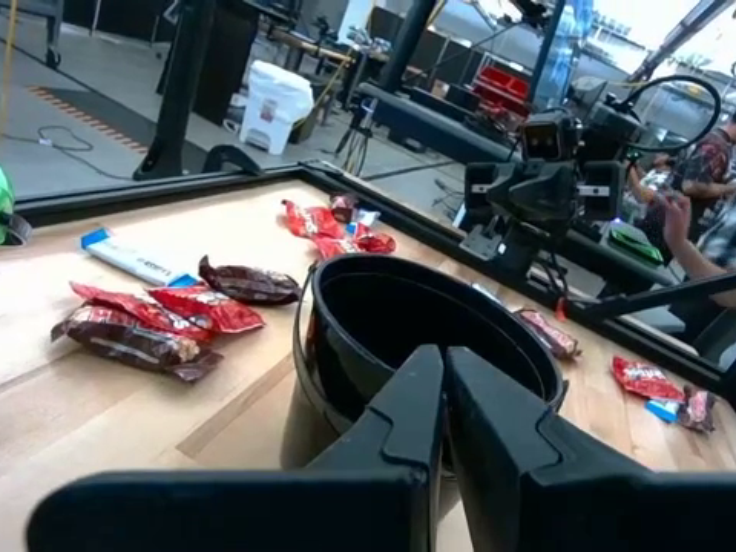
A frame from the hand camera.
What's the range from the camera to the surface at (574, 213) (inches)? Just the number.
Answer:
21.3
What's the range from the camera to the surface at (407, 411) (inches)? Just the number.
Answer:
2.9
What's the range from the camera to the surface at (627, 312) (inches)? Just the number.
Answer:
27.2
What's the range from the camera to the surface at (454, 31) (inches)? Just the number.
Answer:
134.2
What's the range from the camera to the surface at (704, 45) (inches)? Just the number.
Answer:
150.2
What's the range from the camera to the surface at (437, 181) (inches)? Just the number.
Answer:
148.8
